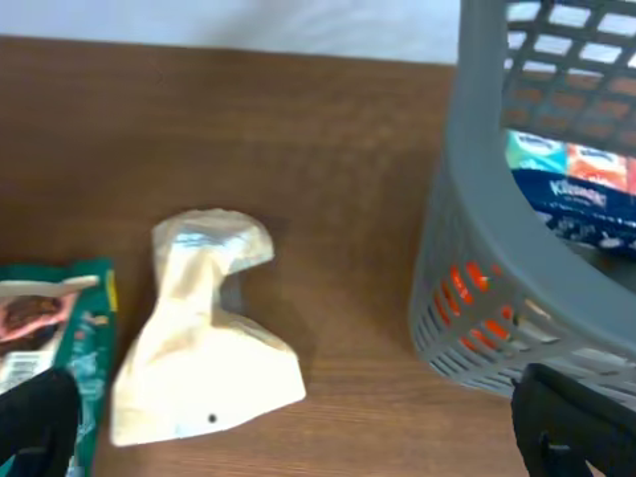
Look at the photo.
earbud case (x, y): No earbud case in this image.
the crumpled cream paper pouch distance from fingertips: 25.1 cm.
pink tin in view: No.
green printed pouch pixel: (3, 330)
